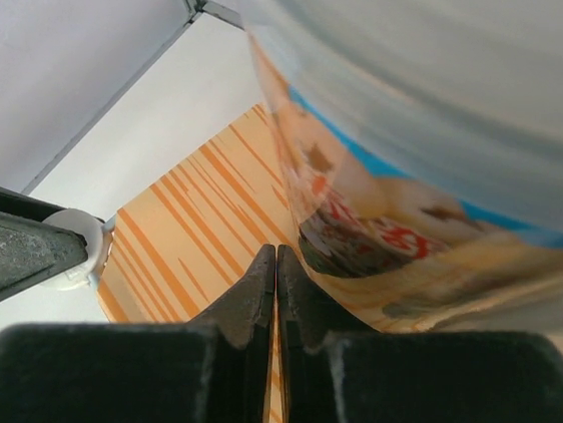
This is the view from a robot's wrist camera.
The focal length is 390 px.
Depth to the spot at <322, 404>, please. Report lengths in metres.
0.040 metres
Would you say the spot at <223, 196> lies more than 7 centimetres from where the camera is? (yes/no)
Yes
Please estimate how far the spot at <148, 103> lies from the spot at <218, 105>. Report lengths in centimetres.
12.0 centimetres
